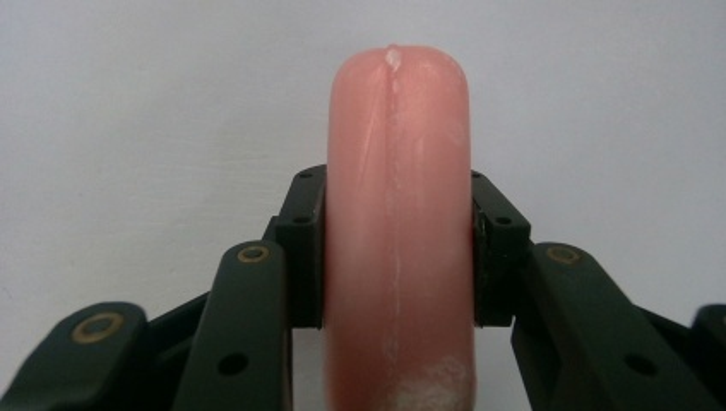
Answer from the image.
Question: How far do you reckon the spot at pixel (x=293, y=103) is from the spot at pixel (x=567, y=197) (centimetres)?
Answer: My estimate is 10.2 centimeters.

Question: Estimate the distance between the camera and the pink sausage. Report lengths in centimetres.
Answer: Approximately 6.2 centimeters.

